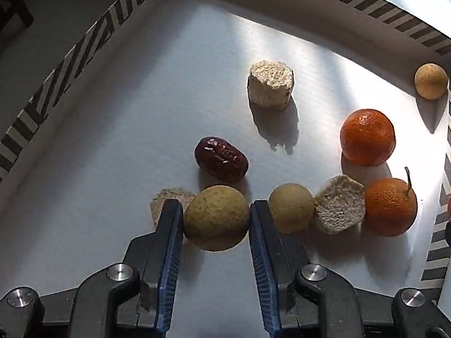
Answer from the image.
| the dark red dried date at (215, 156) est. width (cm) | 1.8 |
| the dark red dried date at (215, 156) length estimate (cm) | 2.9 |
